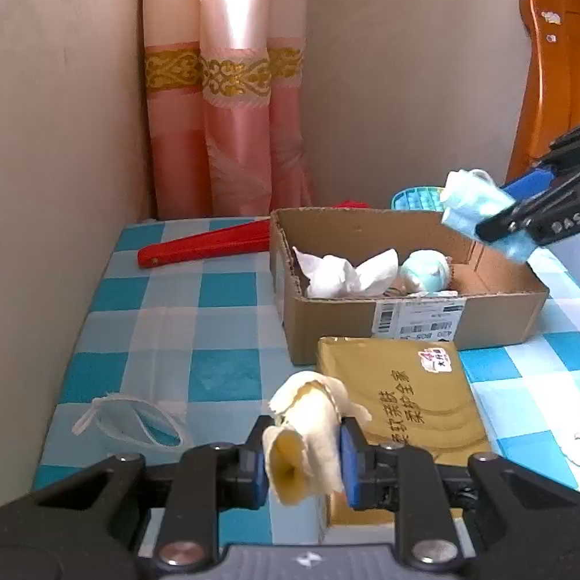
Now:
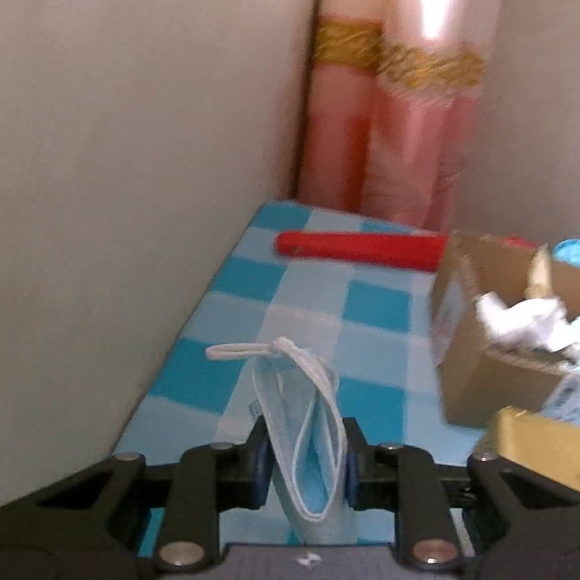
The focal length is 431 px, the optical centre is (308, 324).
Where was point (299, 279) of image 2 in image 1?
[160, 284]
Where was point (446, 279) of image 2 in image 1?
[274, 252]
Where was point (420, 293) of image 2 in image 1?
[262, 270]
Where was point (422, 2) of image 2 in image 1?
[227, 18]
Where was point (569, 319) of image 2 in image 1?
[401, 259]
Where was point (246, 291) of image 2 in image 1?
[119, 304]
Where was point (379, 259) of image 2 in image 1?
[225, 250]
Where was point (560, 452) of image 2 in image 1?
[373, 360]
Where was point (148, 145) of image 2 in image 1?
[13, 209]
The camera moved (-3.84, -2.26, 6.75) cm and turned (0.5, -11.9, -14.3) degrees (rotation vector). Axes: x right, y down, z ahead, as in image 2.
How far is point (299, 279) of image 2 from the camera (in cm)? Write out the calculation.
Match in image 1: (160, 284)
Lens distortion: too large to triangulate
Depth by eye ≈ 36.1 cm
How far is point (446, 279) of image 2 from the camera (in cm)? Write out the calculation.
Match in image 1: (274, 252)
Lens distortion: too large to triangulate
Depth by eye ≈ 30.6 cm
